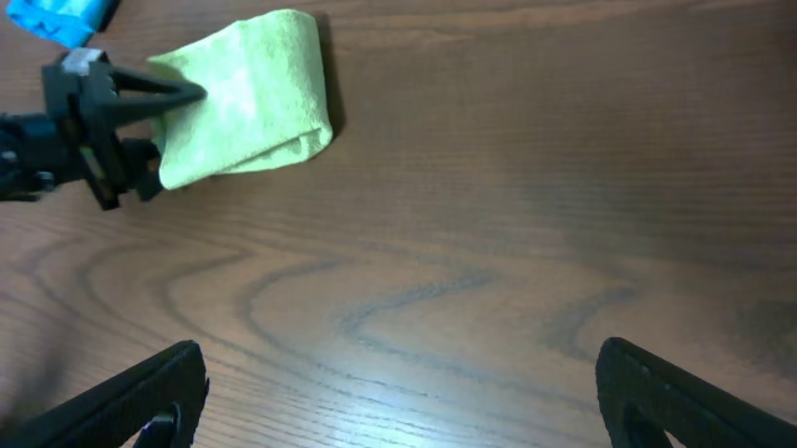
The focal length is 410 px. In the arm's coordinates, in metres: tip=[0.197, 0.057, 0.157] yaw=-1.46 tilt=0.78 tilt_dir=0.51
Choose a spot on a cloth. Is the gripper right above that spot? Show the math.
Cloth: at (258, 128)
Where the gripper would land: (495, 350)
Error right in the image ≈ -0.167 m
Error up in the image ≈ 0.162 m
Image right, in the arm's axes = (cos(yaw), sin(yaw)) = (cos(-1.46), sin(-1.46)) = (0.111, -0.994)
Image up, in the arm's axes = (-sin(yaw), cos(yaw)) = (0.994, 0.111)
Move = error right · image right + error up · image up = -0.167 · (0.111, -0.994) + 0.162 · (0.994, 0.111) = (0.142, 0.184) m
New position = tip + move = (0.197, 0.057) + (0.142, 0.184) = (0.339, 0.241) m
Distance to move = √(0.142² + 0.184²) = 0.232 m
Lined up (within 0.02 m)? 0.232 ≥ 0.02, so no
